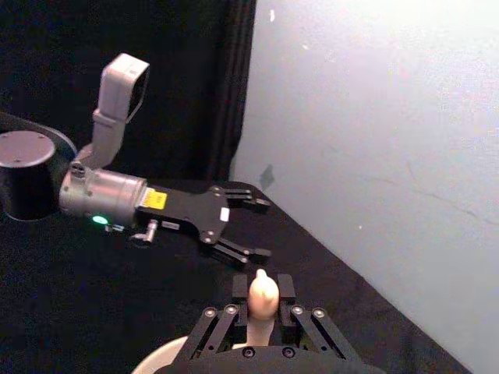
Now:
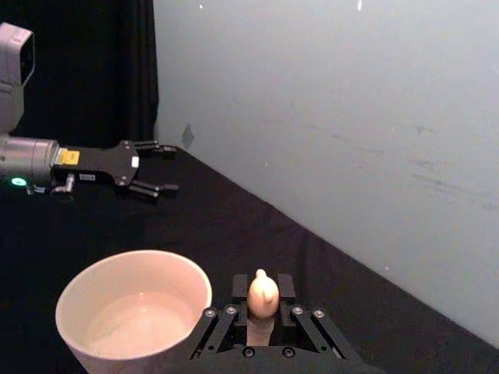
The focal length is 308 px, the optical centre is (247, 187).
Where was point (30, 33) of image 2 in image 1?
[146, 65]
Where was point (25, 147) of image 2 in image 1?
[114, 184]
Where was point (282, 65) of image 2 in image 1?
[401, 118]
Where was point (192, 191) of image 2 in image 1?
[270, 243]
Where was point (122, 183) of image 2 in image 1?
[207, 240]
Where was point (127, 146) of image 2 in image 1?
[217, 193]
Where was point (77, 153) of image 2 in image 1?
[164, 195]
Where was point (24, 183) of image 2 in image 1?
[105, 222]
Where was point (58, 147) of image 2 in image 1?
[145, 186]
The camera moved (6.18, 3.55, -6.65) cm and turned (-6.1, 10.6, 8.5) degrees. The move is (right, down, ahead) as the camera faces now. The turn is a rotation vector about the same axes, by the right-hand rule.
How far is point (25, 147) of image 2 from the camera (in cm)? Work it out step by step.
Same point in image 1: (114, 184)
Lens distortion: small
Without the rotation = (114, 184) rotated by (6.1, -10.6, -8.5) degrees = (38, 175)
Shift in y = 175 − 147 = 28 px
Pixels from centre = 175 − 187 = -12 px
Depth = (focal length × move down − pixels from centre × move ahead) / shift = (308 × 3.55 − (-12) × (-6.65)) / 28 = (1093.4 − 79.8) / 28 = 1013.6 / 28 = 36.2 cm
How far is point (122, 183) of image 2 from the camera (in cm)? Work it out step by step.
Same point in image 1: (207, 240)
Lens distortion: small
Without the rotation = (207, 240) rotated by (6.1, -10.6, -8.5) degrees = (154, 218)
Shift in y = 218 − 183 = 35 px
Pixels from centre = 218 − 187 = 31 px
Depth = (focal length × move down − pixels from centre × move ahead) / shift = (308 × 3.55 − 31 × (-6.65)) / 35 = (1093.4 − (-206.15)) / 35 = 1299.55 / 35 = 37.1 cm
